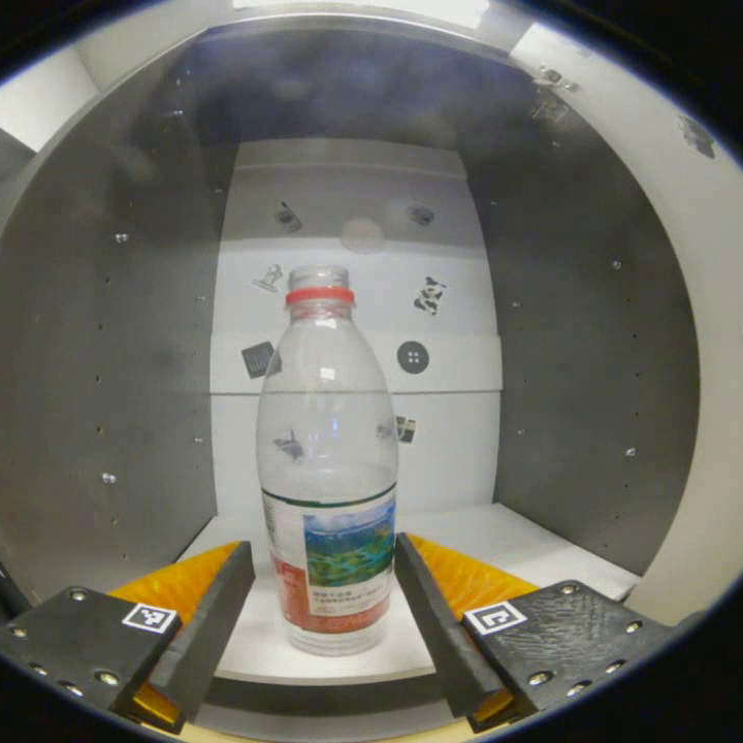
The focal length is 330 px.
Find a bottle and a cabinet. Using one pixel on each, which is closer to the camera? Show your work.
Bottle: at (327, 464), depth ≈ 12.3 cm
Cabinet: at (98, 341), depth ≈ 16.5 cm
Comparison: 12.3 < 16.5
Answer: bottle
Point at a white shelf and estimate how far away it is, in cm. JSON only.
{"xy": [490, 537], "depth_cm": 27.7}
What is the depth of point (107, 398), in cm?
17.6
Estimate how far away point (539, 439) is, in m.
0.296
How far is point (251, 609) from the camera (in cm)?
17.8
